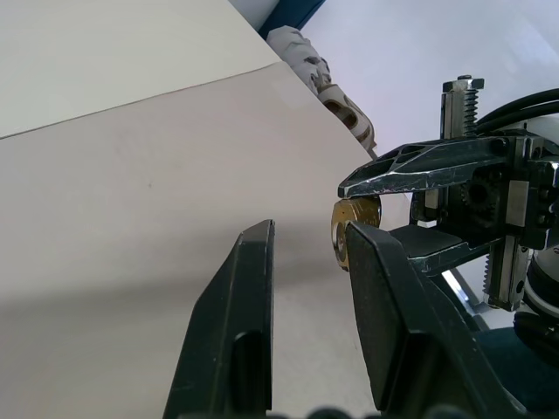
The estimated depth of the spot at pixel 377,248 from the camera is 79 mm.
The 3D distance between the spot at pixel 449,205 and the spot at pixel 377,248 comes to 95 mm.
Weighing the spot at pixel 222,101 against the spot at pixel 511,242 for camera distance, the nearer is the spot at pixel 511,242.
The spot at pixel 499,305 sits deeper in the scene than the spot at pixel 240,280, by 79 mm.
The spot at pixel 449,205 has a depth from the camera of 155 mm.
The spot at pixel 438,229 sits 153 mm from the camera.
